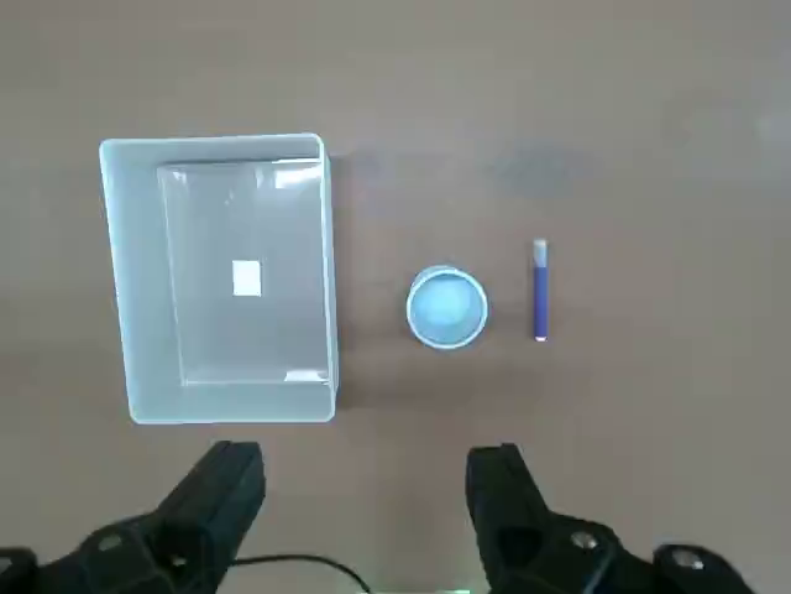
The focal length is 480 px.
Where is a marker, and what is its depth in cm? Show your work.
Pixel: (540, 290)
Endpoints: (539, 239), (541, 340)
Span in the image = sqrt((541 - 539)^2 + (340 - 239)^2) = 101 px
Actual span ≈ 13.2 cm
Depth = focal length * actual span / span in the image = 480 * 13.2 / 101 = 62.7 cm
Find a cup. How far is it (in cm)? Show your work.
Pixel: (448, 308)
Endpoints: (434, 348), (460, 270)
Span in the image = sqrt((460 - 434)^2 + (348 - 270)^2) = 82 px
Actual span ≈ 9.6 cm
Depth = focal length * actual span / span in the image = 480 * 9.6 / 82 = 56.2 cm
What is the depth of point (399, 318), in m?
0.637
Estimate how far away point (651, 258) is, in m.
0.622
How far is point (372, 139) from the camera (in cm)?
60.2
